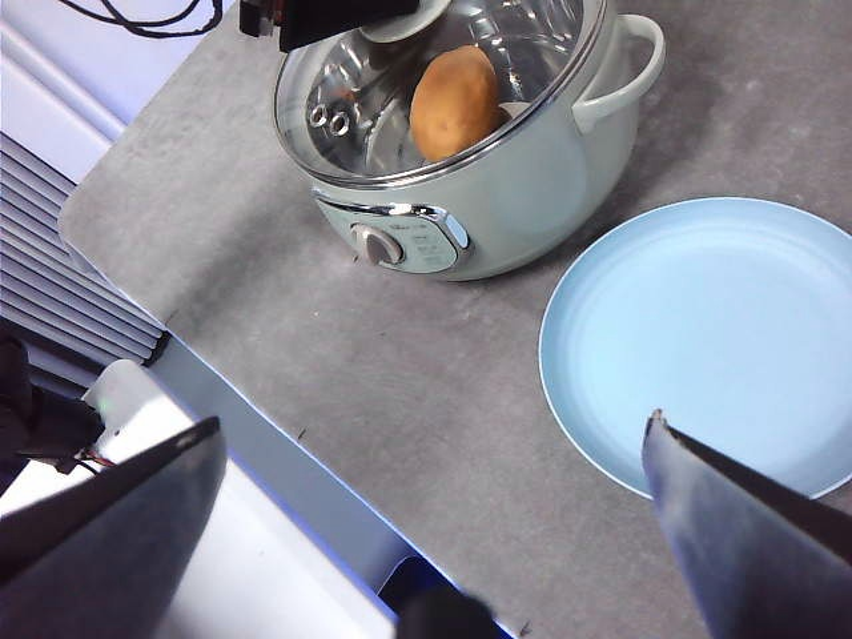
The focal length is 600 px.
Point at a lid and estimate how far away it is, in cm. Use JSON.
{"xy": [344, 92], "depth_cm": 47.8}
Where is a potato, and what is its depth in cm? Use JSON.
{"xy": [454, 105], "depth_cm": 42.1}
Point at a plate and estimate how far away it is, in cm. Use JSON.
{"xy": [706, 312], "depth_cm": 38.0}
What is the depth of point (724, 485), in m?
0.10
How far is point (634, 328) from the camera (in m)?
0.39
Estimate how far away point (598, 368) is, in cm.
39.2
